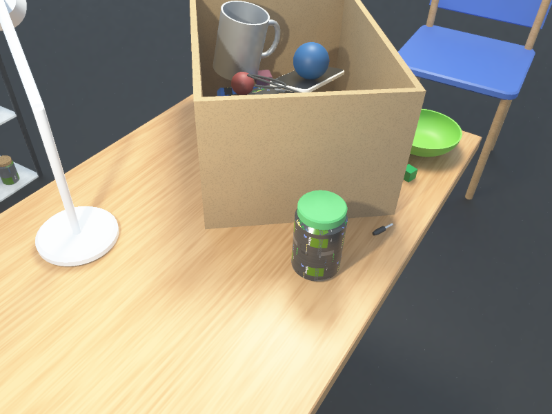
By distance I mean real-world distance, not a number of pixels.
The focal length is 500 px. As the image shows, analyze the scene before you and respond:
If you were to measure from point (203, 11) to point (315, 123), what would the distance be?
412 millimetres

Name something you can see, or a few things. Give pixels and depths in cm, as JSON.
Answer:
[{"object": "jar", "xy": [319, 235], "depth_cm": 62.9}, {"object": "ball", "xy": [310, 61], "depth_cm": 82.3}, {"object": "block", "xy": [410, 173], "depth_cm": 85.2}, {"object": "mug", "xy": [242, 38], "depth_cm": 85.8}]

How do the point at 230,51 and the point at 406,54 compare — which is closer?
the point at 230,51

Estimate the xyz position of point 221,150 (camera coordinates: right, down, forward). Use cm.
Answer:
(-7.3, -7.5, 67.2)

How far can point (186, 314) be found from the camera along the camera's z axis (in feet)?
2.126

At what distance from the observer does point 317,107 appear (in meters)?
0.648

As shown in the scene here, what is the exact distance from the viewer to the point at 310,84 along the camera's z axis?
84.0 centimetres

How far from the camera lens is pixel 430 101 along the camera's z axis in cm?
248.3

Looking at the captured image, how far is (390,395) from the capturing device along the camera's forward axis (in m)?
1.330

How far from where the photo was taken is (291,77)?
87.0cm

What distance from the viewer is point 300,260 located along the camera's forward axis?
26.55 inches

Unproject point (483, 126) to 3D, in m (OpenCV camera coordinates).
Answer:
(0.961, -0.372, 2.328)

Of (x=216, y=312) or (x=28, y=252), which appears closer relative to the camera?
(x=216, y=312)

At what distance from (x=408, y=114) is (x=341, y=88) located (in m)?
0.363

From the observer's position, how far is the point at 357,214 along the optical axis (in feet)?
2.593

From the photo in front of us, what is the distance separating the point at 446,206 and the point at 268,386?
1.491m

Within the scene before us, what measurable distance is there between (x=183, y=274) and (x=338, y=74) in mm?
460

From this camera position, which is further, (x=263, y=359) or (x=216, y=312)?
(x=216, y=312)
